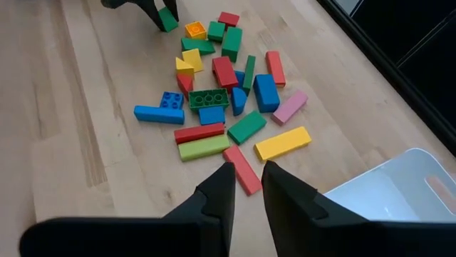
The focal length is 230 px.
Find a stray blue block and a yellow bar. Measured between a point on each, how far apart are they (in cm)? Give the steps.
Stray blue block: at (265, 88), depth ≈ 38.7 cm
Yellow bar: at (293, 139), depth ≈ 36.7 cm
Difference in the image plane ≈ 9.4 cm
Depth difference = 38.7 - 36.7 = 2.0 cm
Straight-line distance = √(difference in the image plane² + depth difference²) = √(9.4² + 2.0²) = 9.6 cm
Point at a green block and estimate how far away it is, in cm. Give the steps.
Pixel: (252, 122)
Edges: (240, 119), (252, 134)
Size in the image = √((252 - 240)² + (134 - 119)²) = 19 px
Physical size ≈ 3.1 cm
Distance = focal length · physical size / size in the image = 230 · 3.1 / 19 = 37.5 cm
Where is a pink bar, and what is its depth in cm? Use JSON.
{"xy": [290, 106], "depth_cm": 39.4}
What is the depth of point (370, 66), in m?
0.471
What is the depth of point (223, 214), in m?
0.060
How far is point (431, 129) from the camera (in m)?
0.414
